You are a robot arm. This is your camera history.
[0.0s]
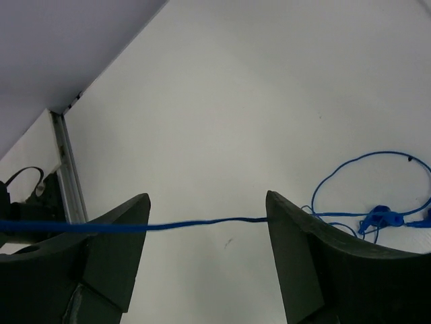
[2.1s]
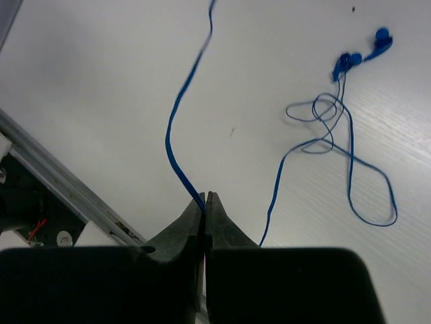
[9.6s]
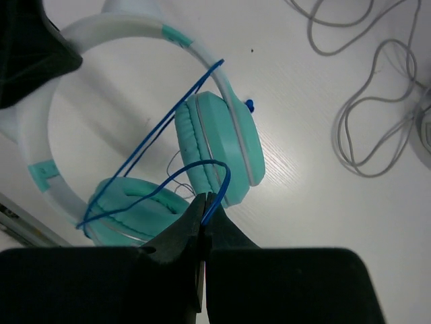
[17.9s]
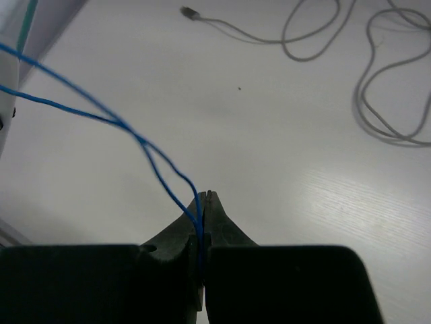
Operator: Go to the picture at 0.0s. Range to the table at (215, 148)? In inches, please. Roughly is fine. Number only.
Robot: 13
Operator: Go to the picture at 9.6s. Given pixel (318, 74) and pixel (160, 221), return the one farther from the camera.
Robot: pixel (318, 74)
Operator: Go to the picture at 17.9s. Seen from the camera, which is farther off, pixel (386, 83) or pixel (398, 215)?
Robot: pixel (386, 83)
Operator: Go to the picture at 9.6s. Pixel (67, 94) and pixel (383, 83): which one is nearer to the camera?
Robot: pixel (67, 94)
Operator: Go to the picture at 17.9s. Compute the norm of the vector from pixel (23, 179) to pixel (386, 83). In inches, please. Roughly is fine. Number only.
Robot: 25
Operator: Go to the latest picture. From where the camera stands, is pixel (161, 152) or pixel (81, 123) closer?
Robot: pixel (161, 152)
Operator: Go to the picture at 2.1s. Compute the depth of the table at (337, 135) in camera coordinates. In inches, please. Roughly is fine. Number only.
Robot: 11
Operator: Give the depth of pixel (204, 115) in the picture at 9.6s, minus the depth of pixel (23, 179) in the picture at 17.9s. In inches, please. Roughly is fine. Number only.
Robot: -12
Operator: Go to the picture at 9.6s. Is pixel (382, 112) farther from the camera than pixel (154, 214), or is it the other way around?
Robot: pixel (382, 112)
